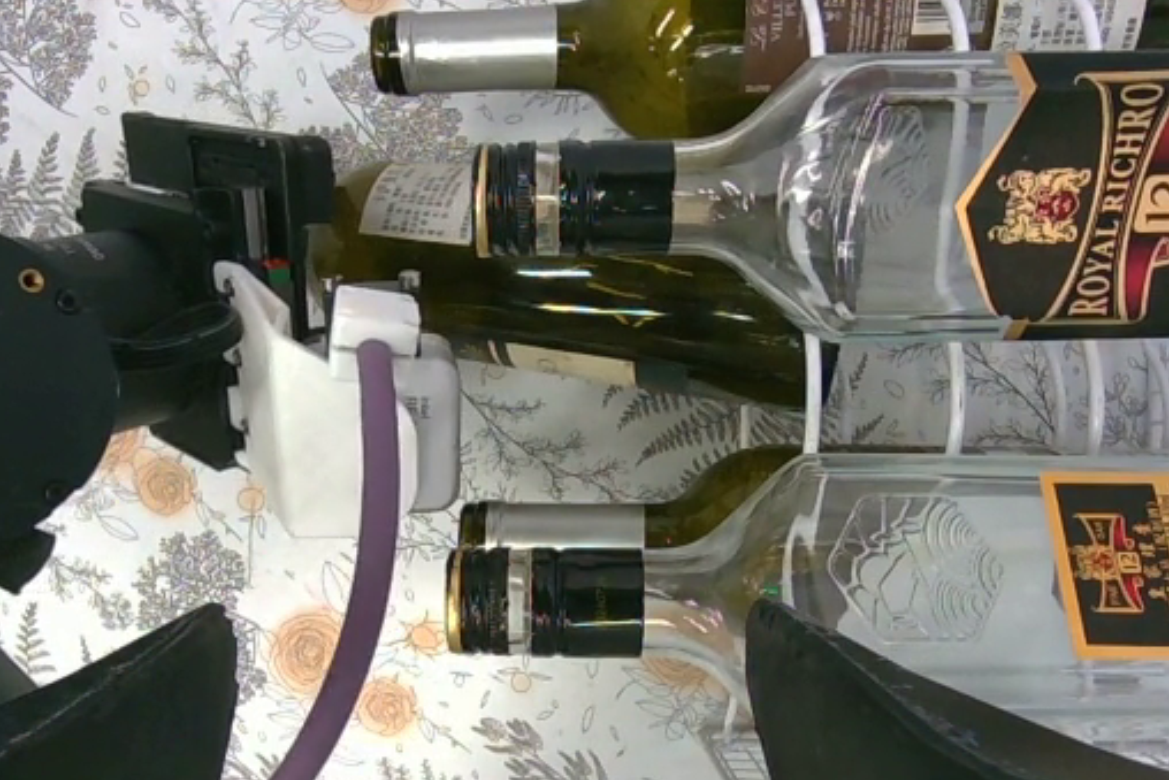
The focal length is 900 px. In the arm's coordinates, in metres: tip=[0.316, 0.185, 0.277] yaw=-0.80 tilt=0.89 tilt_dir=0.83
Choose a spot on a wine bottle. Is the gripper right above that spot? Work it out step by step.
Wine bottle: pixel (910, 194)
Spot straight below the gripper: (512, 589)
Offset right in the image ~ 0.091 m
Offset up in the image ~ 0.090 m
Image right, in the arm's axes = (cos(yaw), sin(yaw)) = (cos(-0.80), sin(-0.80)) = (0.697, -0.717)
Image up, in the arm's axes = (-sin(yaw), cos(yaw)) = (0.717, 0.697)
Move = offset right * image right + offset up * image up = 0.091 * (0.697, -0.717) + 0.090 * (0.717, 0.697) = (0.128, -0.003) m
Goal = tip + move = (0.316, 0.185) + (0.128, -0.003) = (0.444, 0.182) m
Length of the move = sqrt(0.128**2 + (-0.003)**2) = 0.128 m
Lined up (within 0.02 m)? 0.128 >= 0.02, so no
